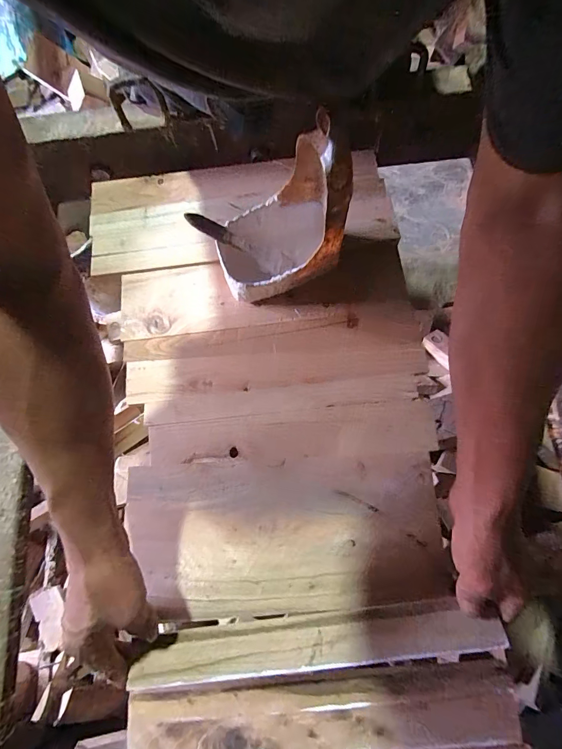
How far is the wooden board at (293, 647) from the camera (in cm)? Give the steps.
Edges: (131, 666), (499, 623)
Real span ≈ 36.7 cm
Span in the image = √((499 - 131)² + (666 - 623)²) = 371 px
Focal length ≈ 360 px
Distance from the camera = focal length × real span / span in the image = 360 × 36.7 / 371 = 35.6 cm
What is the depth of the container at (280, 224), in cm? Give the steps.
Edges: (220, 264), (352, 160)
Real span ≈ 19.8 cm
Span in the image = √((352 - 220)² + (264 - 160)²) = 168 px
Distance from the camera = focal length × real span / span in the image = 360 × 19.8 / 168 = 42.4 cm
